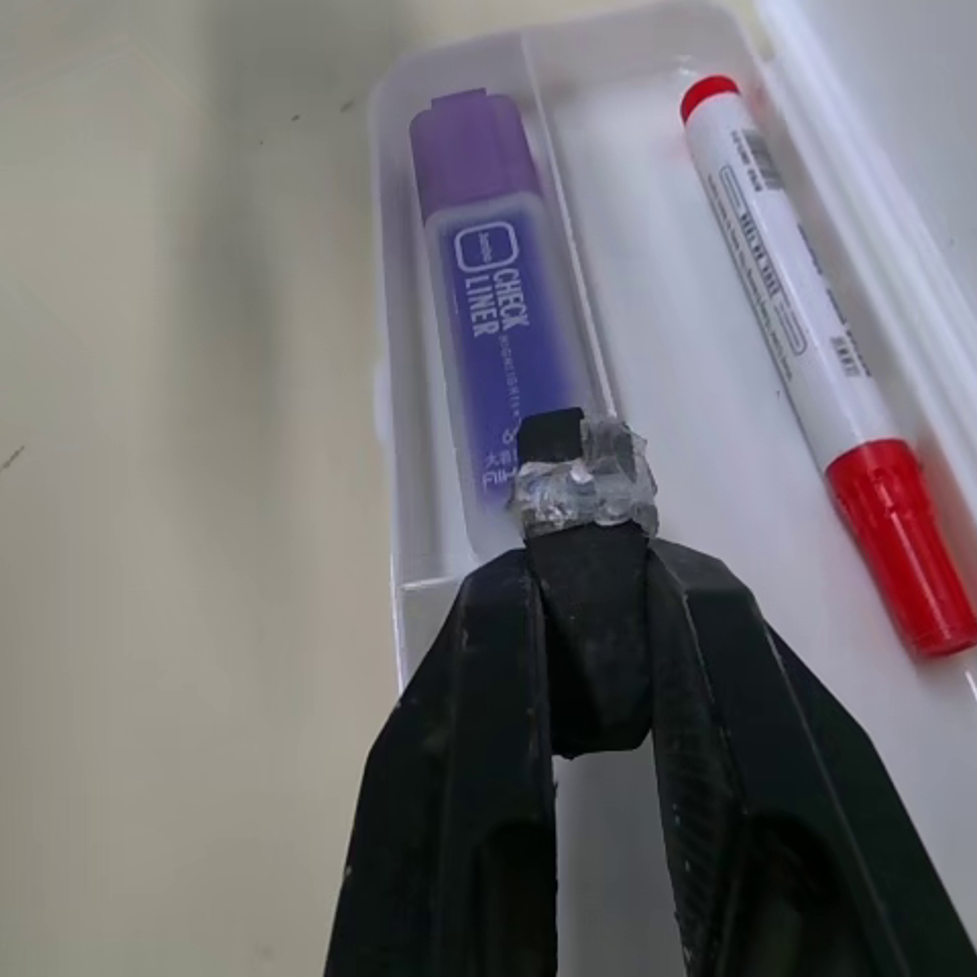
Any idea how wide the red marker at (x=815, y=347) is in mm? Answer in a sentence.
Side to side, the width of the red marker at (x=815, y=347) is about 14 mm.
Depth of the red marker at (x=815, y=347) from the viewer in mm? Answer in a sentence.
From the lens, the red marker at (x=815, y=347) is about 146 mm away.
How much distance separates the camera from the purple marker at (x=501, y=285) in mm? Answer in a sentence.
From the viewpoint of this photo, the purple marker at (x=501, y=285) is 147 mm away.
